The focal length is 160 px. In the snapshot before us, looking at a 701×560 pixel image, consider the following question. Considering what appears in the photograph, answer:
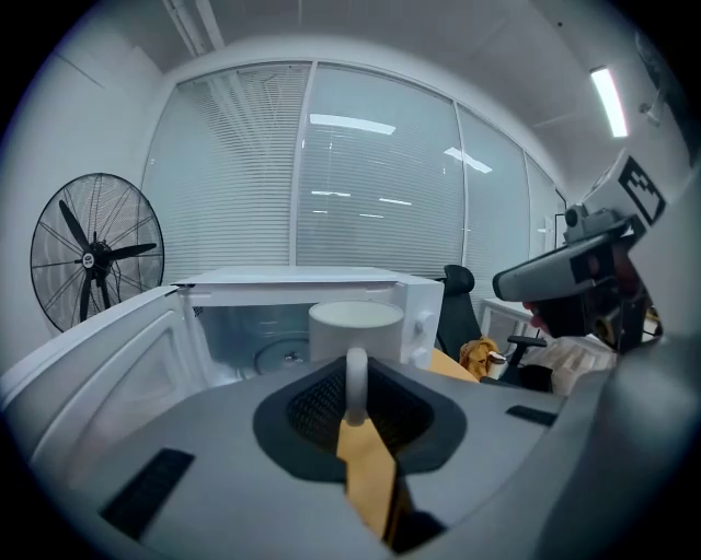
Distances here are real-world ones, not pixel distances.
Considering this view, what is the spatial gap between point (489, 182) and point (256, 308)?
1.734m

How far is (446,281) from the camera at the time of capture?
759 mm

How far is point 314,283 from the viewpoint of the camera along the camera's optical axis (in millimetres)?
235

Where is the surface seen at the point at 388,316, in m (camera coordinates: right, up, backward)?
(0.029, -0.030, -0.131)

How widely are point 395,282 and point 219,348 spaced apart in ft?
1.223

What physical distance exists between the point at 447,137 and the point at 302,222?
3.901 ft

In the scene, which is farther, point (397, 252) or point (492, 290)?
point (492, 290)

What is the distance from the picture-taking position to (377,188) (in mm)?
837

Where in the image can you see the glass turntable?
[278, 353]

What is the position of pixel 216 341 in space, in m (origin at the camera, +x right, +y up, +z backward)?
(-0.263, -0.120, -0.254)

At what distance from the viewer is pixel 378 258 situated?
2.959 ft

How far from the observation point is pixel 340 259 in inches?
33.82

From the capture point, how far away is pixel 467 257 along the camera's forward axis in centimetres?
103.8

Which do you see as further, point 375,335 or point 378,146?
point 378,146

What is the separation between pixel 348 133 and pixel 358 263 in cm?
74.2

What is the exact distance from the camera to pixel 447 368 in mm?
399

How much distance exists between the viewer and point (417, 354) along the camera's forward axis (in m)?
0.282

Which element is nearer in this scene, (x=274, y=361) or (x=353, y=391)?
(x=353, y=391)
